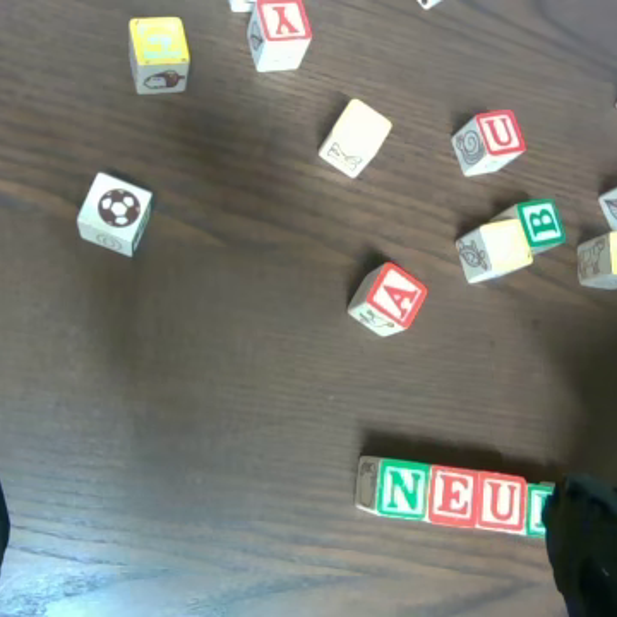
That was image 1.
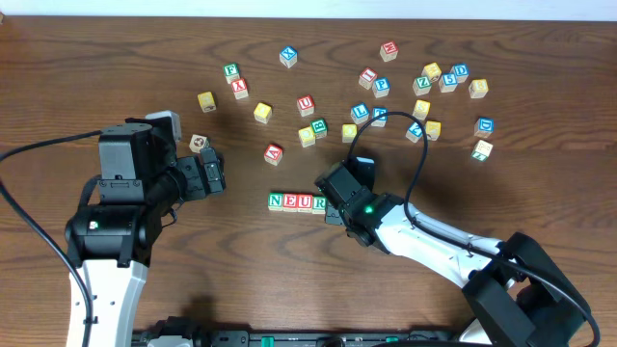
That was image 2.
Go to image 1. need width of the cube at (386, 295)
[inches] Around 1.4 inches
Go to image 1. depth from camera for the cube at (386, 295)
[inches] Around 12.4 inches
